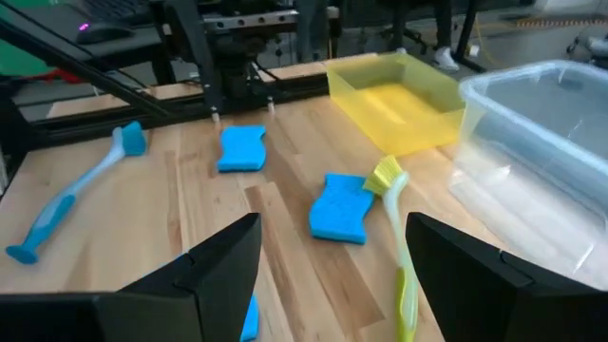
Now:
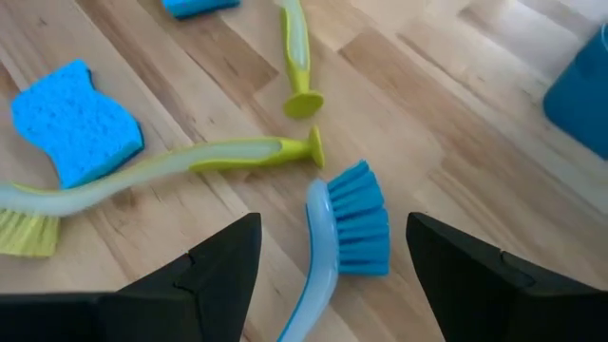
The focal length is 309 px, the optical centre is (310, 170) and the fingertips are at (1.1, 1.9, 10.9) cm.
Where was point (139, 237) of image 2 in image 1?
out of view
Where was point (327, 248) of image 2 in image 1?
out of view
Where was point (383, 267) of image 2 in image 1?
out of view
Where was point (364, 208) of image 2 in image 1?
out of view
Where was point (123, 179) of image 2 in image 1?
out of view
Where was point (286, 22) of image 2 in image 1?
[403, 284]
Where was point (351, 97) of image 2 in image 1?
out of view
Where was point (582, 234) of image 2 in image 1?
out of view
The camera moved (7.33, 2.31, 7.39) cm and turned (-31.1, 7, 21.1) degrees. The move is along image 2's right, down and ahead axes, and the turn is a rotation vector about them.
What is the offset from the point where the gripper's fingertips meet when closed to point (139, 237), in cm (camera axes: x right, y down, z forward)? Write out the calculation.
Match in image 1: out of view, so can't triangulate
Depth: about 21.9 cm
Right of the camera: about -12.3 cm
Down from the camera: about 4.7 cm
From the fingertips = (right, down, depth) - fingertips = (-12.3, 4.7, 21.9) - (1.1, 1.9, 10.9) = (-13.4, 2.8, 11.0) cm
Is that point where the fingertips would close? no
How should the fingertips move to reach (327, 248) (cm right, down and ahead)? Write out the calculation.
Match in image 1: out of view, so can't triangulate
Depth: about 17.4 cm
Right of the camera = (x - centre x) * depth / focal length = (327 - 310) * 17.4 / 309 = 1.0 cm
Down from the camera = (y - centre y) * depth / focal length = (248 - 170) * 17.4 / 309 = 4.4 cm
From the fingertips = (right, down, depth) - fingertips = (1.0, 4.4, 17.4) - (1.1, 1.9, 10.9) = (-0.1, 2.5, 6.5) cm
Is that point where the fingertips would close? no
